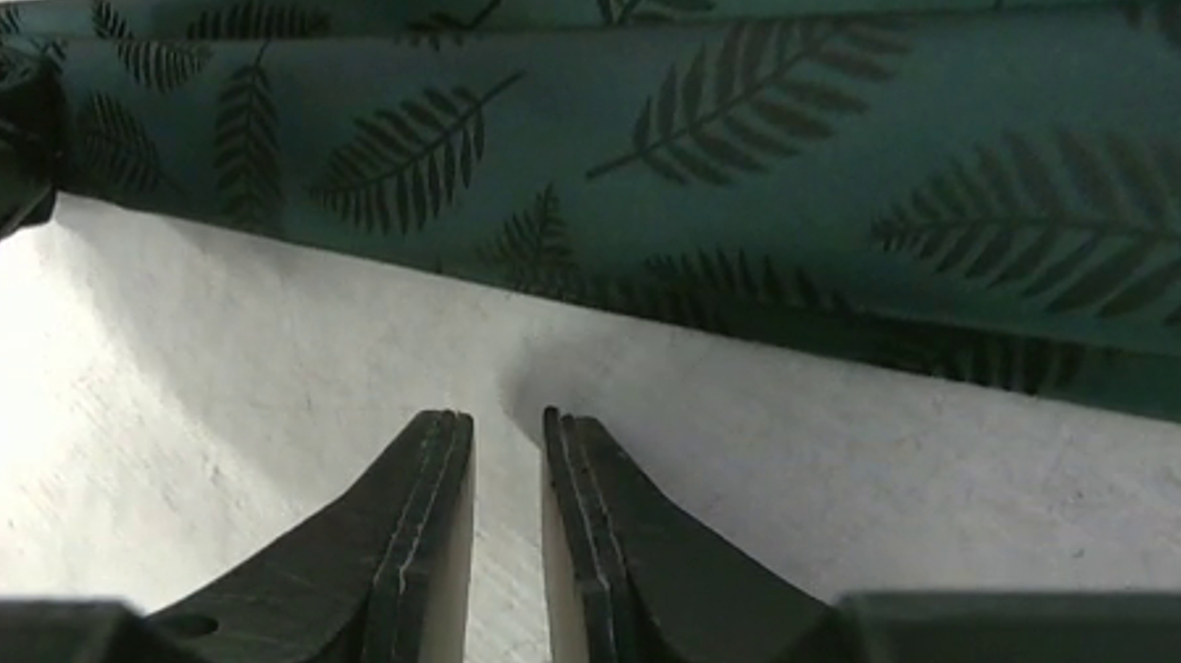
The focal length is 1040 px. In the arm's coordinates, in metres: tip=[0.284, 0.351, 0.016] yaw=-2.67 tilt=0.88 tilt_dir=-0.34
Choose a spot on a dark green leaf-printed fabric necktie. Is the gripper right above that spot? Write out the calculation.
Dark green leaf-printed fabric necktie: at (995, 111)
Spot straight below the gripper: (529, 402)
Offset right in the image ≈ 0.063 m
Offset up in the image ≈ 0.049 m
Image right, in the arm's axes = (cos(yaw), sin(yaw)) = (cos(-2.67), sin(-2.67)) = (-0.891, -0.454)
Image up, in the arm's axes = (-sin(yaw), cos(yaw)) = (0.454, -0.891)
Move = offset right × image right + offset up × image up = 0.063 × (-0.891, -0.454) + 0.049 × (0.454, -0.891) = (-0.034, -0.072) m
Goal = tip + move = (0.284, 0.351) + (-0.034, -0.072) = (0.250, 0.279) m
Distance to move = √((-0.034)² + (-0.072)²) = 0.080 m
Lined up (within 0.02 m)? 0.080 ≥ 0.02, so no
